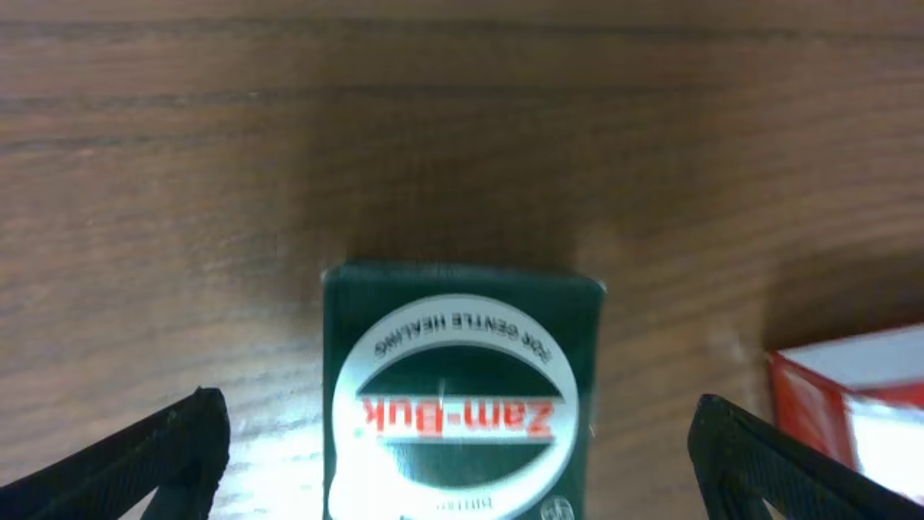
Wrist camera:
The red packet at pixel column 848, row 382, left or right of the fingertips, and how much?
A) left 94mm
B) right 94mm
B
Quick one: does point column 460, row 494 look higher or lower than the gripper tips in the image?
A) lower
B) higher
A
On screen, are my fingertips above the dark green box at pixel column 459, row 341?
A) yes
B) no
B
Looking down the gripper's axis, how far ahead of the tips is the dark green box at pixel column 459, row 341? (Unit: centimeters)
1.3cm
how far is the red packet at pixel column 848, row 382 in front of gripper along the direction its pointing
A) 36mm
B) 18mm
B
